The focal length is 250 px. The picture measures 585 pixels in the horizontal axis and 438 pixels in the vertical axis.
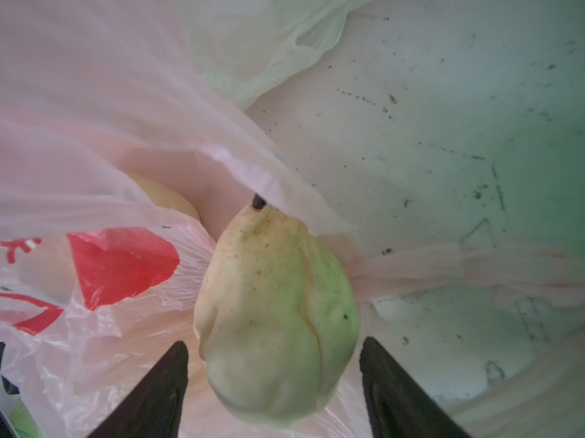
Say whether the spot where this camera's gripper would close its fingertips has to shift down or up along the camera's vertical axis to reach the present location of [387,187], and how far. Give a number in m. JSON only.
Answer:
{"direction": "up", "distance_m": 0.064}

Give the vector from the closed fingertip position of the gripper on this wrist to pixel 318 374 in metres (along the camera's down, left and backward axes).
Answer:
(0.004, -0.017, 0.004)

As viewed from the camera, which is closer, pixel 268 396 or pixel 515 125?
pixel 268 396

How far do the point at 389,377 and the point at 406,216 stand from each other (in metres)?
0.075

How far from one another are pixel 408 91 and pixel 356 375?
143 mm

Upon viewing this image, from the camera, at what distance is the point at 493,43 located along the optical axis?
0.116 metres

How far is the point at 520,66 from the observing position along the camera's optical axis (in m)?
0.114

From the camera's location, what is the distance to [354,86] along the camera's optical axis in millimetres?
134

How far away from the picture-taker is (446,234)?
12.6cm

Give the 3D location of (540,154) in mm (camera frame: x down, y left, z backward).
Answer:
(-26, -105, -114)

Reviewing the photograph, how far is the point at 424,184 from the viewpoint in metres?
0.127

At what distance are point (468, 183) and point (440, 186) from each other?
11 mm

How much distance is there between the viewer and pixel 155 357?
0.143 metres

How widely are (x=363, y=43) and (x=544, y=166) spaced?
3.81 inches

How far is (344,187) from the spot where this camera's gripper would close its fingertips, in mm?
86

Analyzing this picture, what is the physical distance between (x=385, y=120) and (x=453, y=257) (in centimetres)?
7.1

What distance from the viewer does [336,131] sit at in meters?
0.138

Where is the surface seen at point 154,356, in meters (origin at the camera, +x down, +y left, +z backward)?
(0.078, 0.084, -0.143)

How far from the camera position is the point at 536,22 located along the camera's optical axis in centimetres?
11.2

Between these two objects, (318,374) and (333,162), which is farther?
(333,162)

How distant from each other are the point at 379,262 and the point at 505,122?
8.0cm

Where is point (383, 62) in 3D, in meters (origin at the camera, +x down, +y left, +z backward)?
(-0.075, -0.046, -0.129)

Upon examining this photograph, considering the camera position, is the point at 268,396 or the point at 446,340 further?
the point at 446,340

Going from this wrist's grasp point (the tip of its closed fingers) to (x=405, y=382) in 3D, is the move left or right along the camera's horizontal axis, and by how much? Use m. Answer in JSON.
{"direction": "right", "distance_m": 0.040}

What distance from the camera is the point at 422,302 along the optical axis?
13.0cm
